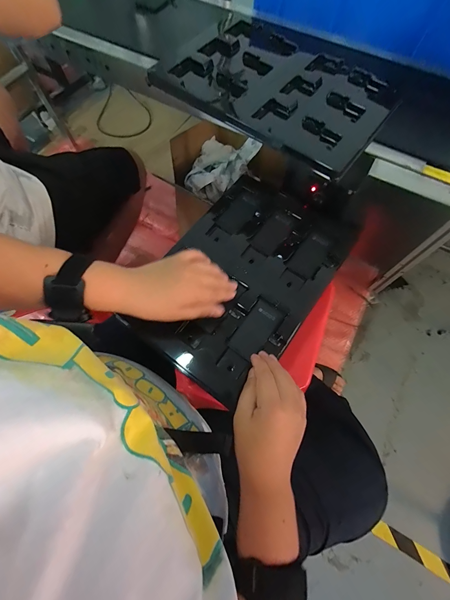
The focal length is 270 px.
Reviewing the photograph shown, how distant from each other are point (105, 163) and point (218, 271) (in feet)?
1.774

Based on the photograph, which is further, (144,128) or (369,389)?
(144,128)

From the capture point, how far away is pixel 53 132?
4.867 ft

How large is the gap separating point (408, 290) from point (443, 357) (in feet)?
0.946

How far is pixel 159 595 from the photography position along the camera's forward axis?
139 mm

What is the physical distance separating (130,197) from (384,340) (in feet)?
3.459

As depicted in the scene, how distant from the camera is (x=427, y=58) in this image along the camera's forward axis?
534 millimetres

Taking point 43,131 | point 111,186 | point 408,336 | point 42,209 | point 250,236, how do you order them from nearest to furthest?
point 250,236 < point 42,209 < point 111,186 < point 408,336 < point 43,131

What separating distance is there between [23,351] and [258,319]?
0.276 meters

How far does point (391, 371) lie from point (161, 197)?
1246mm

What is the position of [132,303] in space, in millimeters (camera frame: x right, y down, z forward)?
(-102, 3, 298)

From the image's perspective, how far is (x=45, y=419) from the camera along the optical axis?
0.152m

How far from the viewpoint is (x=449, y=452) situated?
2.894ft

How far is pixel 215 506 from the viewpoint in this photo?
292 millimetres

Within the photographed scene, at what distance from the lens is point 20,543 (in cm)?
12.5

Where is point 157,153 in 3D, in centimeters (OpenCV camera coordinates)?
(-38.6, -84.1, 155.8)

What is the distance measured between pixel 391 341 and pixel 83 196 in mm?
1171

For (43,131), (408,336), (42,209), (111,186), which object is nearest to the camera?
(42,209)

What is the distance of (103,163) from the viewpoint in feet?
2.260

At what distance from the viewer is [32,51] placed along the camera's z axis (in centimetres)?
135.8

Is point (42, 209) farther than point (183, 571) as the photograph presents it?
Yes

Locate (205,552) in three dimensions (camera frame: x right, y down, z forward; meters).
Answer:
(-0.014, 0.181, 0.195)

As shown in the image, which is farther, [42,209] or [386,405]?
[386,405]
